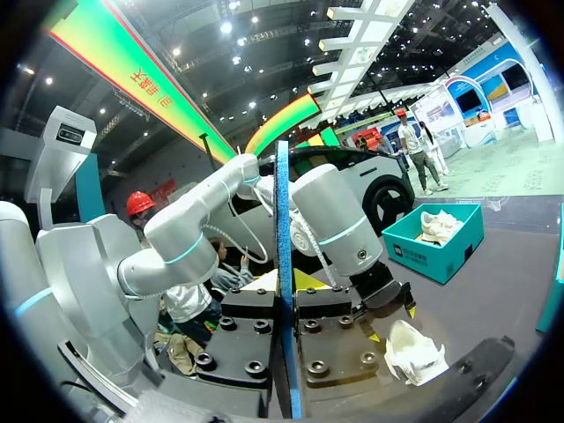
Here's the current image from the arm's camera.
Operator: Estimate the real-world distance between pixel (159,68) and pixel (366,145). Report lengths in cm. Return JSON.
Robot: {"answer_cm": 759.6}
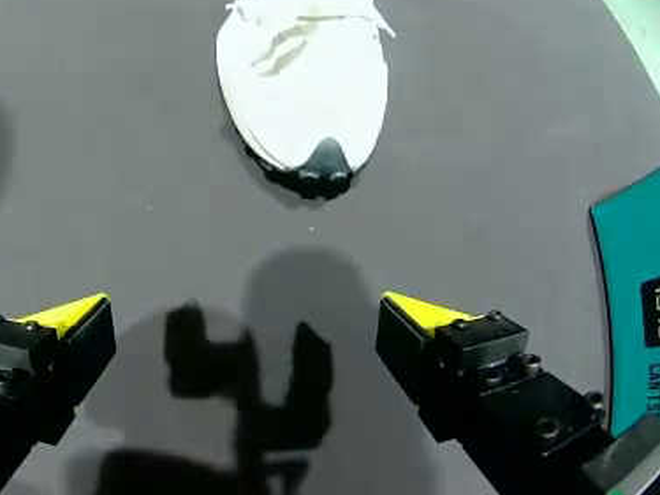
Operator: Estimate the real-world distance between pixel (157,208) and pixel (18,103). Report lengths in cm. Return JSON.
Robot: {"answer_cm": 15.3}
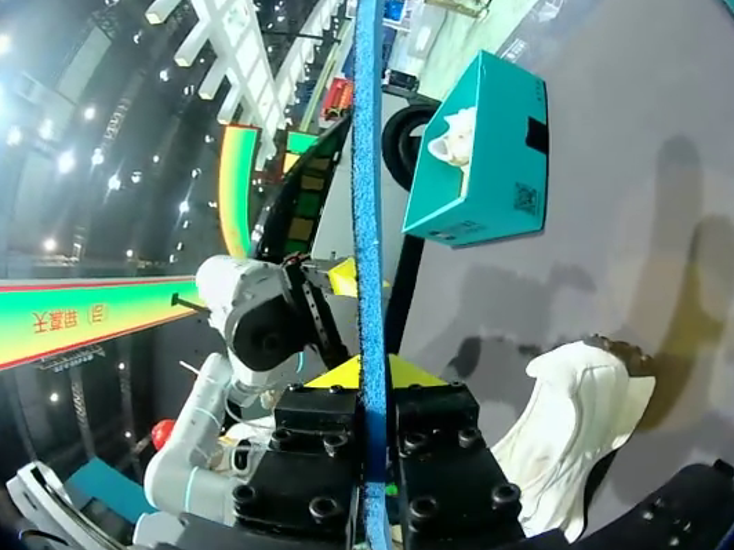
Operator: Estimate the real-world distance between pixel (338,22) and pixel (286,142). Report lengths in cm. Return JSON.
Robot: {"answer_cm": 425.1}
